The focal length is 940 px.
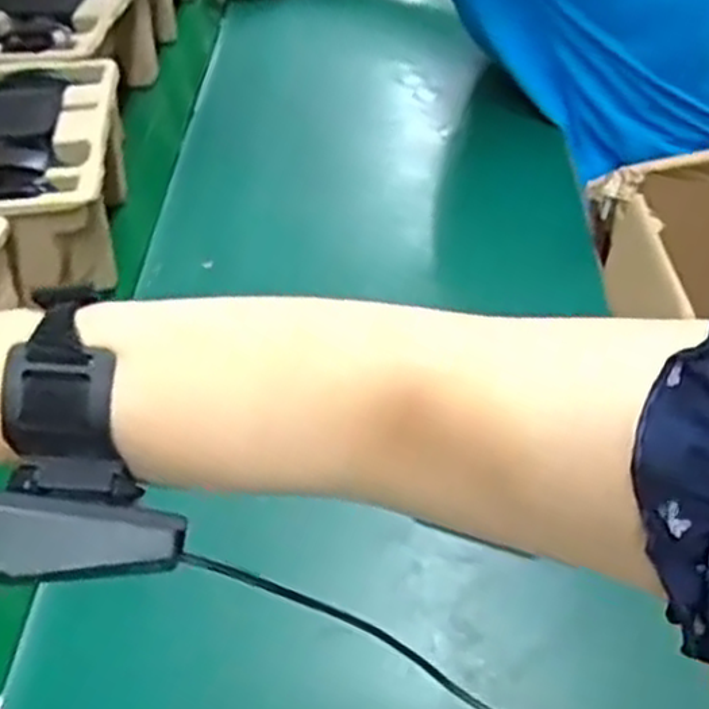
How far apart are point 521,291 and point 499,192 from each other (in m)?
0.088

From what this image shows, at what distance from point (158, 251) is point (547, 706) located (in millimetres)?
462

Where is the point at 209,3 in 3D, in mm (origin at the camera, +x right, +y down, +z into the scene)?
(-175, -431, 1202)

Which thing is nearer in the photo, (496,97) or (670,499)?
(670,499)

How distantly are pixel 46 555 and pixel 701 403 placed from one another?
222mm

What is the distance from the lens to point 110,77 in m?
0.783

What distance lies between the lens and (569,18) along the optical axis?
83.9 cm

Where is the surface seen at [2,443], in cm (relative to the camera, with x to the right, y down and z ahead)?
(-11.9, 3.1, 33.0)

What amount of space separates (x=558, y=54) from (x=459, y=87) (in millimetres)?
112

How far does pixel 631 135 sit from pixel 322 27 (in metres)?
0.437

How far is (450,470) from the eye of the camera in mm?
308

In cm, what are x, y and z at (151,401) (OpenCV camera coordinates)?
(-6.7, 1.6, 31.9)

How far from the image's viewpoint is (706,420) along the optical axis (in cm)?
24.1

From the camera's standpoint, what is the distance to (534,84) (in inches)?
34.53

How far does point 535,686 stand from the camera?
0.436m

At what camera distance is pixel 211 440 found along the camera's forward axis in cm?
32.4

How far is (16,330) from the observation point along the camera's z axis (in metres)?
0.334

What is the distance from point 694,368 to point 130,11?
0.836m

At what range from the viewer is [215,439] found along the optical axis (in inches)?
12.72
